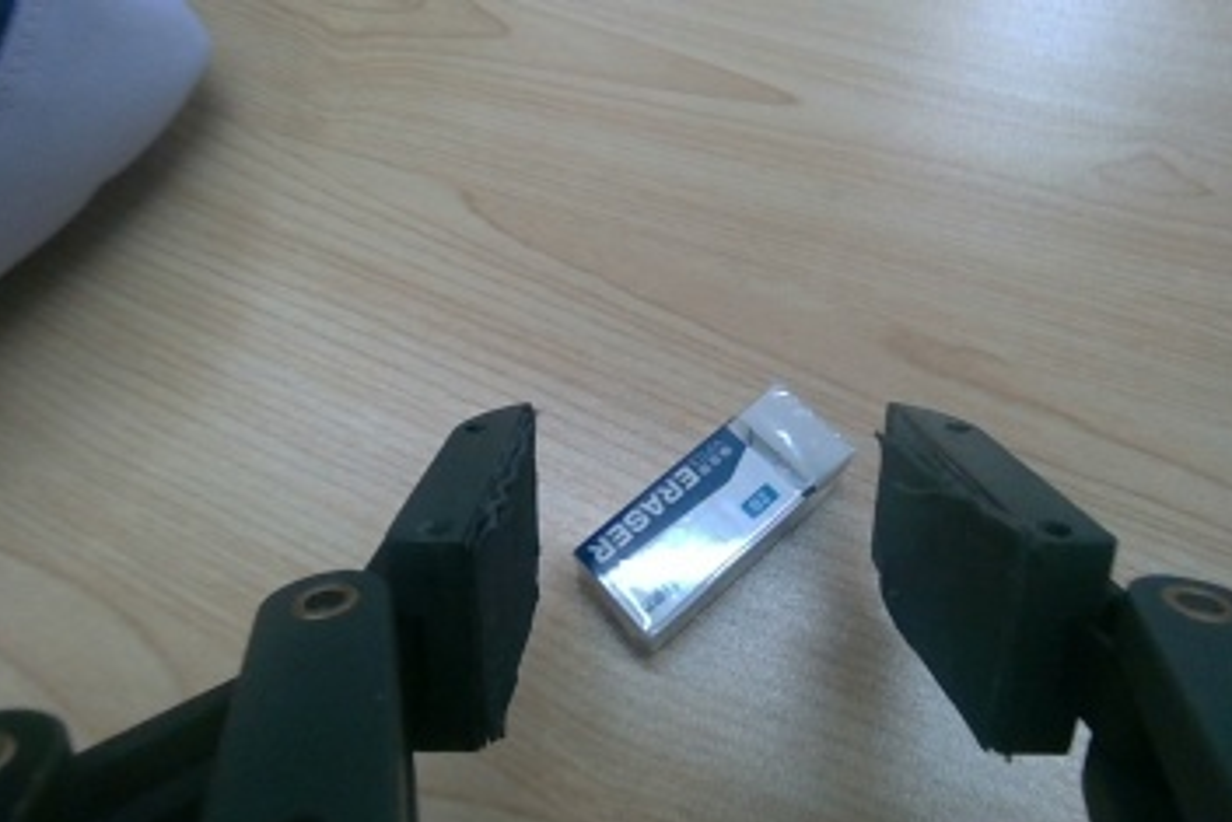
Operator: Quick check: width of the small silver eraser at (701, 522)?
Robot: 0.018m
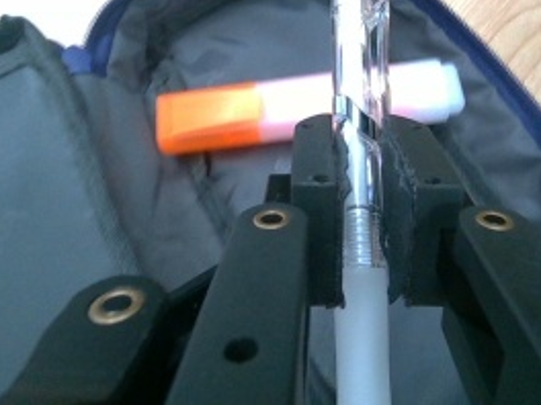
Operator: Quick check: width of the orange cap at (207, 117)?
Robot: 0.024m
